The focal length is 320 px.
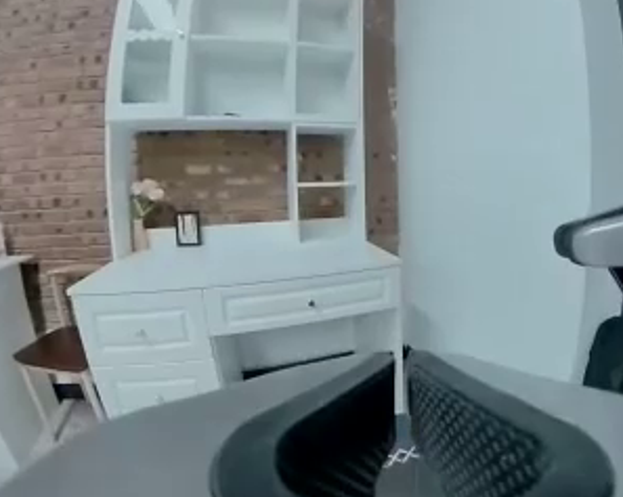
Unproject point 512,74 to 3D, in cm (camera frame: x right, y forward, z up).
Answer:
(59.5, 73.9, 53.4)

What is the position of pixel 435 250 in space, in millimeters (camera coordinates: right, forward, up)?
(556, 1368, -19)

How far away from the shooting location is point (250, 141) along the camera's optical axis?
1495 millimetres

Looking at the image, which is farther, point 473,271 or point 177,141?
point 177,141

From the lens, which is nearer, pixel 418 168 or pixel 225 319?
pixel 225 319

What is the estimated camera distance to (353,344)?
1.77 meters

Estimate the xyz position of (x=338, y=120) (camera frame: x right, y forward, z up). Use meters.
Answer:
(0.096, 1.242, 0.526)

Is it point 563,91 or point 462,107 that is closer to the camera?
point 563,91

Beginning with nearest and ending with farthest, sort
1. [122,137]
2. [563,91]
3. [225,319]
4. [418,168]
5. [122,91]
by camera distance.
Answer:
[563,91] < [225,319] < [122,91] < [122,137] < [418,168]

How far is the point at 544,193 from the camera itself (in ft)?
2.32

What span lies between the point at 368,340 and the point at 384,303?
496 millimetres

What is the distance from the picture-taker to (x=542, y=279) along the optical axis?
0.76 metres

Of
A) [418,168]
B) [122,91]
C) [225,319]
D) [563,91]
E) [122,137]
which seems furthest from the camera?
[418,168]

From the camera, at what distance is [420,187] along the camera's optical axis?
1.43 meters

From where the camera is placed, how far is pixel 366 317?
4.737 feet

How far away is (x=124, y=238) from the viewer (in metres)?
1.30

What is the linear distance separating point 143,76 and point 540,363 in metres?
1.70

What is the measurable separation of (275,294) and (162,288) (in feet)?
1.06

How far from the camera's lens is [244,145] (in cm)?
149.6

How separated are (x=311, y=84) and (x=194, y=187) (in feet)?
2.41

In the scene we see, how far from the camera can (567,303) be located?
67.6 centimetres

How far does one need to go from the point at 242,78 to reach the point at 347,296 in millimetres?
1085

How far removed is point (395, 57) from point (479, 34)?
2.462 feet
